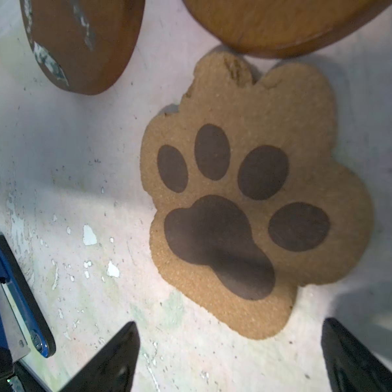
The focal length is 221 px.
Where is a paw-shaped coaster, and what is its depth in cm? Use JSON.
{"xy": [248, 190], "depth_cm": 10.2}
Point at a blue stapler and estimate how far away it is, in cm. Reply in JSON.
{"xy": [1, 294], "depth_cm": 26.1}
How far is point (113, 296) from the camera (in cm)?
18.3
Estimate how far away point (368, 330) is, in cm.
9.2
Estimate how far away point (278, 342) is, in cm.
11.5
